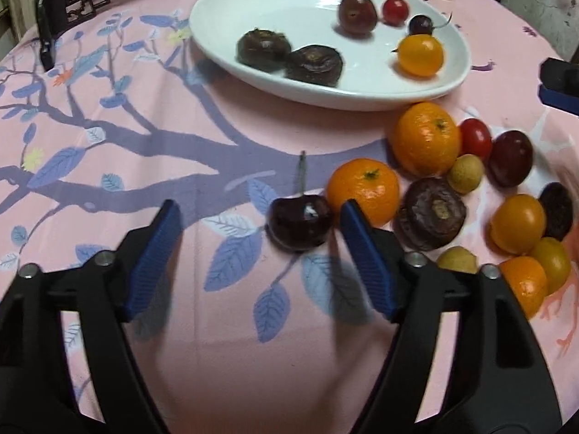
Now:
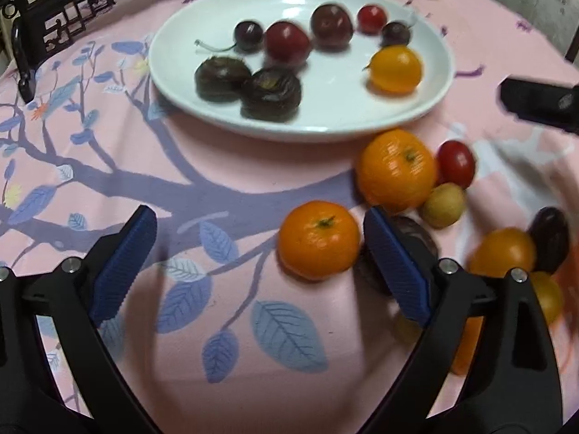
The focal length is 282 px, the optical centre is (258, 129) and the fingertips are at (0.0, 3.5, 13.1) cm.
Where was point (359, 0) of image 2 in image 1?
out of view
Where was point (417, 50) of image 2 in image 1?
[439, 39]
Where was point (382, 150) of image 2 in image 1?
[416, 118]
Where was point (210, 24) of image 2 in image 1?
[246, 2]
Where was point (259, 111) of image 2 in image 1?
[305, 80]
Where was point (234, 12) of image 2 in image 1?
out of view
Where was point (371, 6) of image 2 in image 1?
out of view
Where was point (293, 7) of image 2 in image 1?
out of view
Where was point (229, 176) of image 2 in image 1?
[274, 138]
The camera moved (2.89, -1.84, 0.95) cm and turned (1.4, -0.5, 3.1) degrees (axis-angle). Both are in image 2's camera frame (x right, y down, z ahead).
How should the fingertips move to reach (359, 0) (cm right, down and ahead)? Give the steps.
In image 1: out of view, so can't triangulate
Depth: about 28.3 cm
Right of the camera: about 11.5 cm
Down from the camera: about -14.7 cm
Offset = (right, down, depth) - fingertips = (11.5, -14.7, 28.3) - (0.0, 3.5, 13.1) = (11.5, -18.2, 15.2) cm
Between the fingers? no
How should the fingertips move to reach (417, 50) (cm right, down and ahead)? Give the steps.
In image 1: (439, 39)
Lens distortion: too large to triangulate
Depth: about 22.3 cm
Right of the camera: about 14.6 cm
Down from the camera: about -7.3 cm
Offset = (right, down, depth) - fingertips = (14.6, -7.3, 22.3) - (0.0, 3.5, 13.1) = (14.6, -10.8, 9.2) cm
Between the fingers? no
